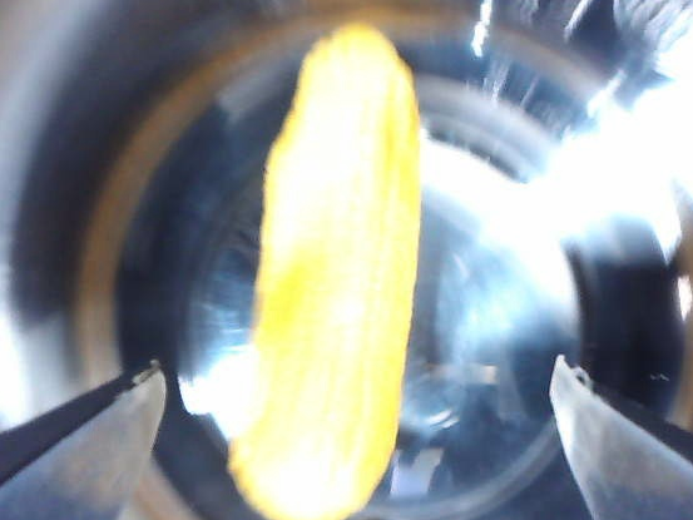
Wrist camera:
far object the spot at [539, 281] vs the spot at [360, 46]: the spot at [539, 281]
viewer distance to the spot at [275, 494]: 165 mm
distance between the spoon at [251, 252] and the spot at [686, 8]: not in this picture
